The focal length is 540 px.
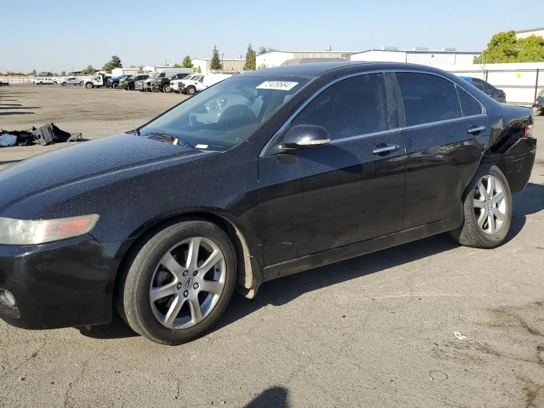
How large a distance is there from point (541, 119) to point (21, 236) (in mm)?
19447

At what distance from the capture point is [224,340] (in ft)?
10.9

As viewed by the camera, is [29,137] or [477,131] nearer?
[477,131]

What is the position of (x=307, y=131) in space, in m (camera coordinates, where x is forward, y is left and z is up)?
(3.39, -0.22, 0.46)

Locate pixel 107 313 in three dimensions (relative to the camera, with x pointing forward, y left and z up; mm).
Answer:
(3016, 930, -615)

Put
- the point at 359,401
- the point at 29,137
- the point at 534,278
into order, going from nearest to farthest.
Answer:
the point at 359,401, the point at 534,278, the point at 29,137

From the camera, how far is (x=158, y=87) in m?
49.6

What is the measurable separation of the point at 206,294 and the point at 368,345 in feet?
3.41

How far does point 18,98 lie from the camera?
3847cm

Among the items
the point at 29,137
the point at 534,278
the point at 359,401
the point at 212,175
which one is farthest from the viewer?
the point at 29,137

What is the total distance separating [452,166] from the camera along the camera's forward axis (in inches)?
174

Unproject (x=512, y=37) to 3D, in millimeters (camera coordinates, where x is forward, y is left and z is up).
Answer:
(50826, -22839, 15818)

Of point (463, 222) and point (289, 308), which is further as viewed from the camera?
point (463, 222)

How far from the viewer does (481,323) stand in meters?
3.56

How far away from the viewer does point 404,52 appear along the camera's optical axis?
185 ft

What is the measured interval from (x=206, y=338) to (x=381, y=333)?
111 cm

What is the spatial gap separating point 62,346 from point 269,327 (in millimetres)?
1275

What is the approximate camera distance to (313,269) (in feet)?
14.8

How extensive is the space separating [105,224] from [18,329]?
113 cm

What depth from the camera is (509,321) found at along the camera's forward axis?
361 centimetres

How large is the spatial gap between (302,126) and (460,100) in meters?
1.98

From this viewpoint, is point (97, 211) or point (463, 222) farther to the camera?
point (463, 222)

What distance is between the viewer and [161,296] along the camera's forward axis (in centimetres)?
311
